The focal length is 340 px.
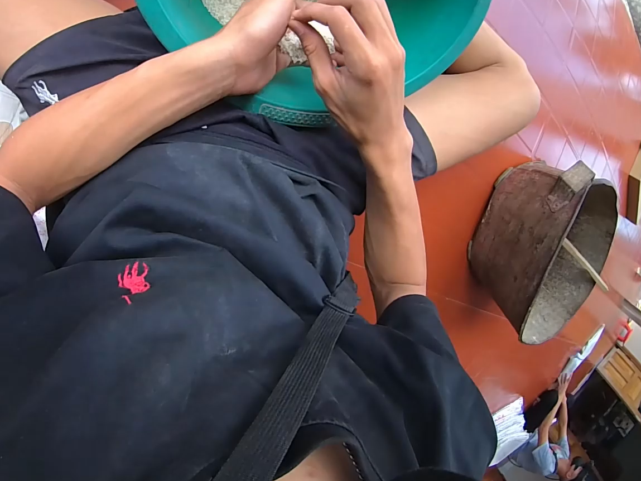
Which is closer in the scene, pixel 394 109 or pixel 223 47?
pixel 223 47

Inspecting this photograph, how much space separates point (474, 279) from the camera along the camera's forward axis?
727mm

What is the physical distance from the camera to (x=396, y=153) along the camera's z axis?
29.7cm

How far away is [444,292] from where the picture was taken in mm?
740

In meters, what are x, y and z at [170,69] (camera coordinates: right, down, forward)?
(-0.105, -0.124, 0.210)

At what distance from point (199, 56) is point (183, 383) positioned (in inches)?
8.59

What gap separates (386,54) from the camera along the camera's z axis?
22.2cm

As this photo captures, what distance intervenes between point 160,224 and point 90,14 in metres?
0.232

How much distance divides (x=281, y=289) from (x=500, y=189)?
54.3 centimetres

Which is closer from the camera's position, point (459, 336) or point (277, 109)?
point (277, 109)

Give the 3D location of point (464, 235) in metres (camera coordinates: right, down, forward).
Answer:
(0.301, -0.004, 0.667)

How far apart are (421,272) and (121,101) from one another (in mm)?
370

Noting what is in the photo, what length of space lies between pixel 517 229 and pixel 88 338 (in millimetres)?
642

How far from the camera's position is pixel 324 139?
0.344m

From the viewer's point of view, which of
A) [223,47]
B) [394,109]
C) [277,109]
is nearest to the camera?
[223,47]

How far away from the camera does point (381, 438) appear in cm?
19.4

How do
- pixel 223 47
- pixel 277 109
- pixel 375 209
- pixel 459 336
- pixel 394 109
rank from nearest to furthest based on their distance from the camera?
1. pixel 223 47
2. pixel 394 109
3. pixel 277 109
4. pixel 375 209
5. pixel 459 336

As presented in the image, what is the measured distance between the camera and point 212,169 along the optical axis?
0.256 meters

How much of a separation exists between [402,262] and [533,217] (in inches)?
12.95

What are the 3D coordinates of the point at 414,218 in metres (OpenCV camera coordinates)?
(0.105, -0.022, 0.369)

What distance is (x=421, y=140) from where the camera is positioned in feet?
1.273

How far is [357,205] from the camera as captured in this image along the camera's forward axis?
38.7 cm

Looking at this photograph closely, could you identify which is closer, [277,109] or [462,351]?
[277,109]
